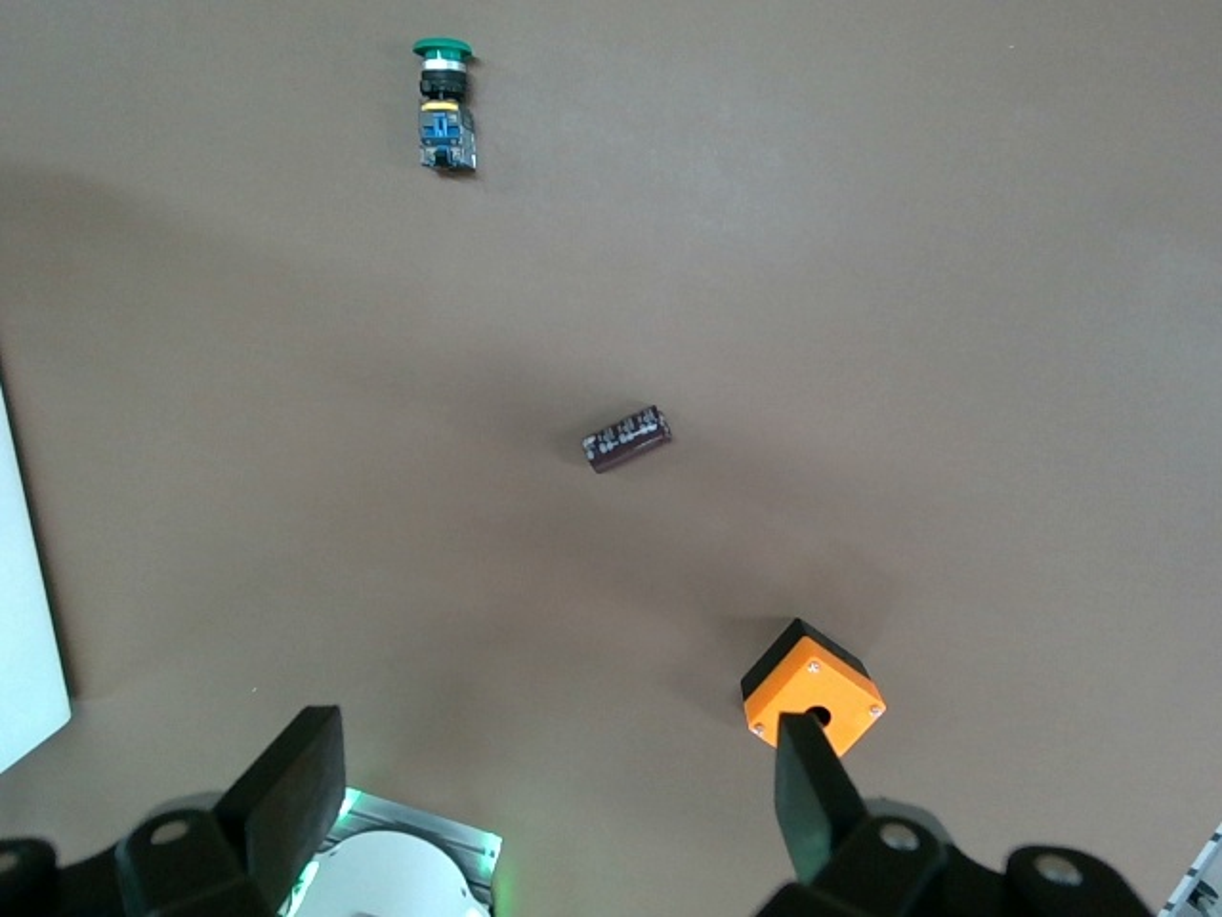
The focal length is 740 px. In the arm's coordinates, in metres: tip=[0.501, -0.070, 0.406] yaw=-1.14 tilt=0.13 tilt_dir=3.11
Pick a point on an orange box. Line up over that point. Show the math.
Orange box: pixel (810, 690)
Where the gripper would land: (627, 417)
Gap right in the image ≈ 0.136 m
Gap up in the image ≈ -0.196 m
Image right, in the arm's axes = (cos(yaw), sin(yaw)) = (cos(-1.14), sin(-1.14)) = (0.418, -0.909)
Image up, in the arm's axes = (-sin(yaw), cos(yaw)) = (0.909, 0.418)
Move = gap right × image right + gap up × image up = 0.136 × (0.418, -0.909) + (-0.196) × (0.909, 0.418) = (-0.121, -0.206) m
New position = tip + move = (0.501, -0.070) + (-0.121, -0.206) = (0.380, -0.276) m
Distance to move = √((-0.121)² + (-0.206)²) = 0.239 m
Already lined up (within 0.02 m)? 0.239 ≥ 0.02, so no
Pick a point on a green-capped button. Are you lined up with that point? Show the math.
Green-capped button: pixel (445, 106)
Where the gripper would land: (627, 417)
Gap right in the image ≈ -0.115 m
Gap up in the image ≈ 0.212 m
Image right, in the arm's axes = (cos(yaw), sin(yaw)) = (cos(-1.14), sin(-1.14)) = (0.418, -0.909)
Image up, in the arm's axes = (-sin(yaw), cos(yaw)) = (0.909, 0.418)
Move = gap right × image right + gap up × image up = -0.115 × (0.418, -0.909) + 0.212 × (0.909, 0.418) = (0.145, 0.193) m
New position = tip + move = (0.501, -0.070) + (0.145, 0.193) = (0.646, 0.123) m
Distance to move = √(0.145² + 0.193²) = 0.241 m
Lined up (within 0.02 m)? 0.241 ≥ 0.02, so no
